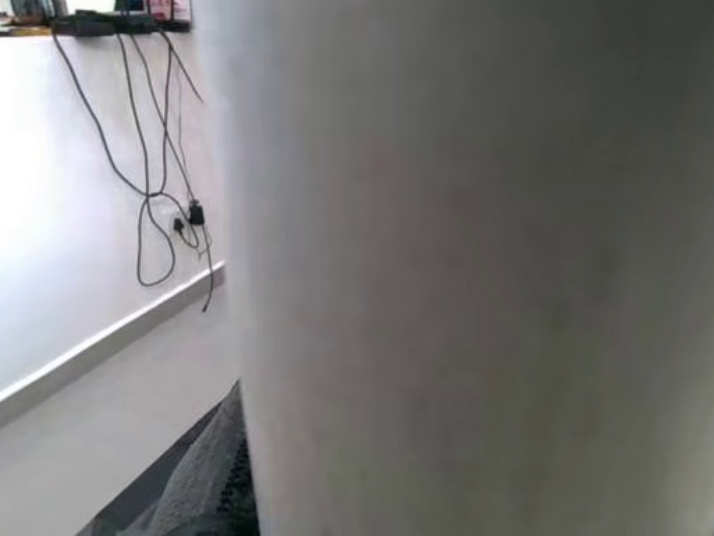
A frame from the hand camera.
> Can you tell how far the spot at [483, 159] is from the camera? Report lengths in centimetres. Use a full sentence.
The range from the camera to the spot at [483, 159] is 4.1 cm.
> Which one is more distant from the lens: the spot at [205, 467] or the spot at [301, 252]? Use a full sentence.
Of the spot at [205, 467] and the spot at [301, 252], the more distant from the viewpoint is the spot at [205, 467].
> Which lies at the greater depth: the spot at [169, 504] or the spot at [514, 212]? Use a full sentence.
As for the spot at [169, 504] and the spot at [514, 212], the farther away is the spot at [169, 504].
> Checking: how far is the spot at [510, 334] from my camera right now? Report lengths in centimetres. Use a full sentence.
The range from the camera to the spot at [510, 334] is 4.6 cm.
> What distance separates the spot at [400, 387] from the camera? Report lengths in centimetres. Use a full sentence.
The spot at [400, 387] is at a depth of 5.0 cm.
